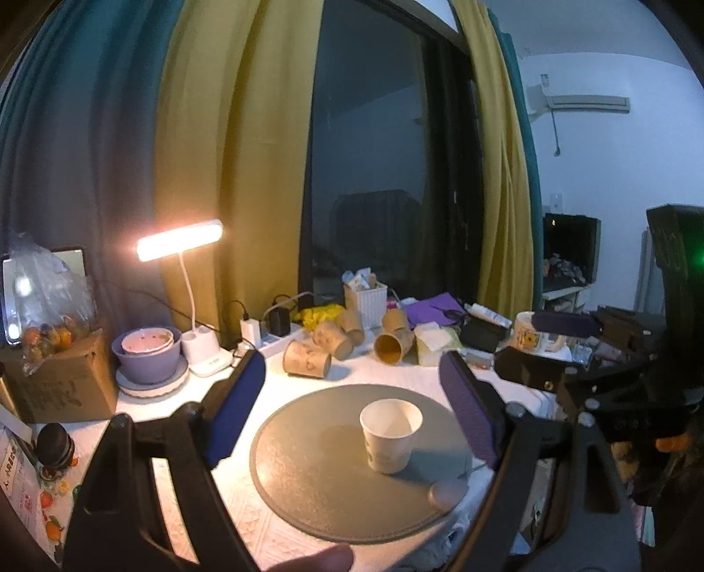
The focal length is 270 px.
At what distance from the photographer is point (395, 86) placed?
0.968 metres

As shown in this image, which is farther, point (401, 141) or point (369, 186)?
point (401, 141)

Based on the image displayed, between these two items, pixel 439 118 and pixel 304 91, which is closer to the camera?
pixel 304 91

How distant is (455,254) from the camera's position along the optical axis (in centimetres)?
123.2

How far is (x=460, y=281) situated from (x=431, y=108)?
0.924 metres

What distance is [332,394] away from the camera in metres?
0.458

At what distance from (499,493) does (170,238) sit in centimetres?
45.4

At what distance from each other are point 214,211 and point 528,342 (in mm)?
755

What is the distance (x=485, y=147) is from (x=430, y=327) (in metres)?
0.971

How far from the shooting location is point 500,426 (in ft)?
0.218

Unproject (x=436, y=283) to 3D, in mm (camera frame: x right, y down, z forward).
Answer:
(442, -9, 1330)

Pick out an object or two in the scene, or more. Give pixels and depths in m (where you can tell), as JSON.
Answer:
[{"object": "white paper cup", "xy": [390, 436]}, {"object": "round grey mat", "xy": [317, 467], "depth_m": 0.291}]

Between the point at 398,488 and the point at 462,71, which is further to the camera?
the point at 462,71

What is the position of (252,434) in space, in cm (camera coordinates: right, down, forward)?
(-14.8, 22.7, 34.5)

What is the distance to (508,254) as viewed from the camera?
1.105 meters

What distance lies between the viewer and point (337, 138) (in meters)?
0.767

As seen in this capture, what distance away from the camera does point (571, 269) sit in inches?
52.34

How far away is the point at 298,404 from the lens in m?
0.426
